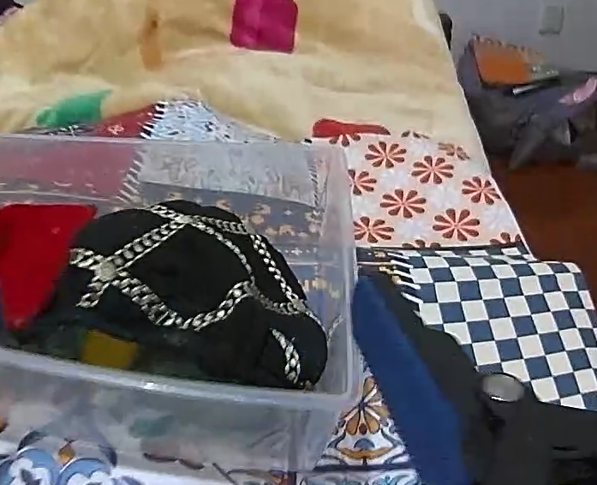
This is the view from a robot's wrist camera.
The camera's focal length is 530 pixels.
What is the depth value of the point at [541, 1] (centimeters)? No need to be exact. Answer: About 140 cm.
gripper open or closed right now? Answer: Can't tell, since the view doesn't clearly show both jaws.
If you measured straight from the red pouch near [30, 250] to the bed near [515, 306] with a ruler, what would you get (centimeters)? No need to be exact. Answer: About 27 cm.
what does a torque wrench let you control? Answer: how tightly a fastener is turned
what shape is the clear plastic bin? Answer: rectangular, open-topped box
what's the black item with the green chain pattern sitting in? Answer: the chain pattern is silvery-white, not green; it's in a clear plastic bin
